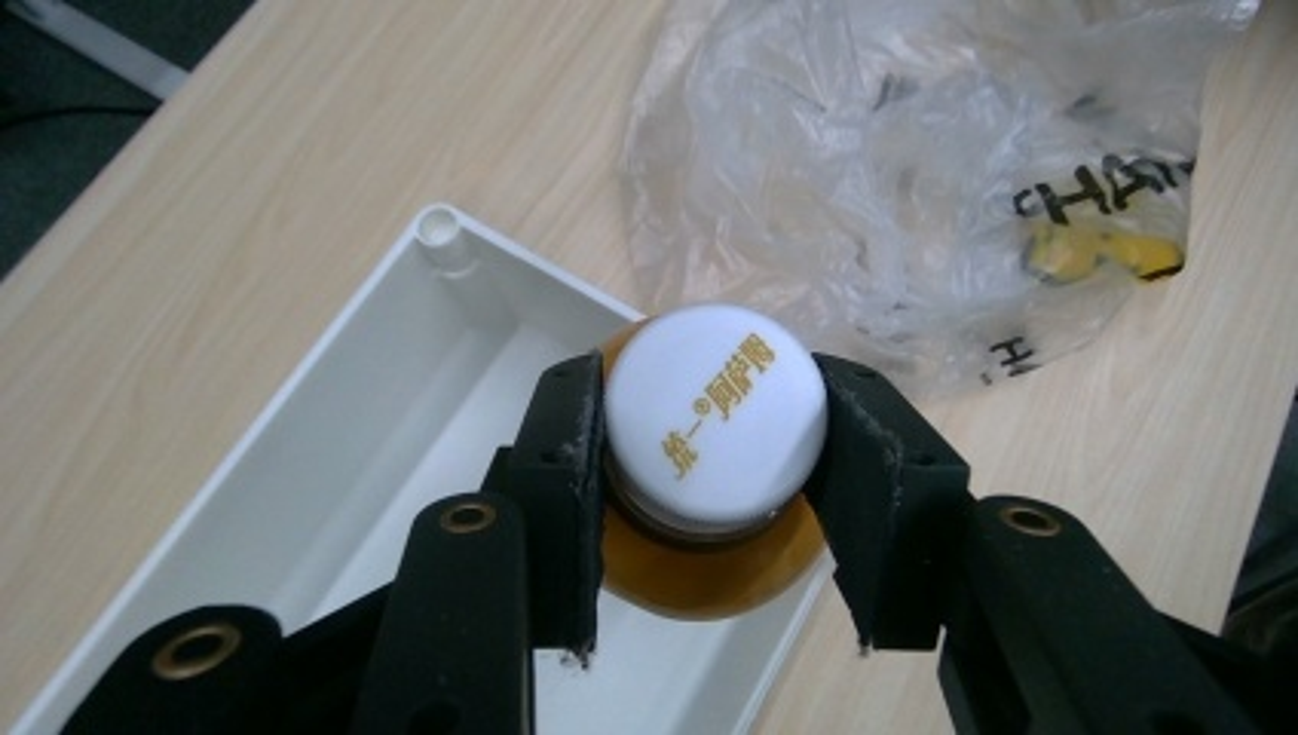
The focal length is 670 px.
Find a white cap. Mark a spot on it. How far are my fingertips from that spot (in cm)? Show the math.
Where the fingertips would meet: at (705, 411), depth ≈ 11.4 cm
White cap: at (714, 390), depth ≈ 9.1 cm
Ahead = object depth − fingertip depth = 9.1 − 11.4 = -2.3 cm
Right of the fingertips ≈ -0.1 cm
Down from the fingertips ≈ -0.4 cm
Straight-line distance = √(ahead² + right² + down²) = √((-2.3)² + (-0.1)² + (-0.4)²) = 2.3 cm
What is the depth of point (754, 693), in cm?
25.7
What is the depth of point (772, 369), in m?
0.092
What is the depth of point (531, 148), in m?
0.368
